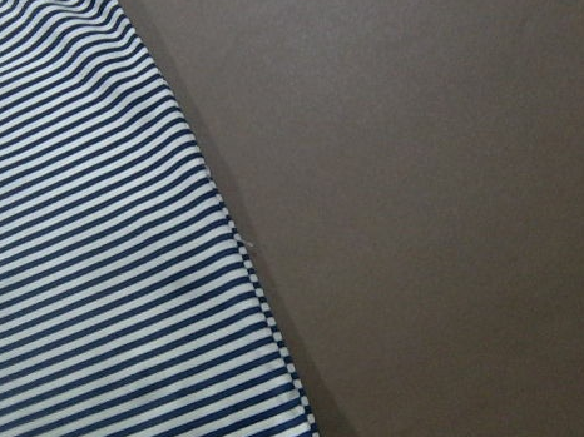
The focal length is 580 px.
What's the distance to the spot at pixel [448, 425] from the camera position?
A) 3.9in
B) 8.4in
B
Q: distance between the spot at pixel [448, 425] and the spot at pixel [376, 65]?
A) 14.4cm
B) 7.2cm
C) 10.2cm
A
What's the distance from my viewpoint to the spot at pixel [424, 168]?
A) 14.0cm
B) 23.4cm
B
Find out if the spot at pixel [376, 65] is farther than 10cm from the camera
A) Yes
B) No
A
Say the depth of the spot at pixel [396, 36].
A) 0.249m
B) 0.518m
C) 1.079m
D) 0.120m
A
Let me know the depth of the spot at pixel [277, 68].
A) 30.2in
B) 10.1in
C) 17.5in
B
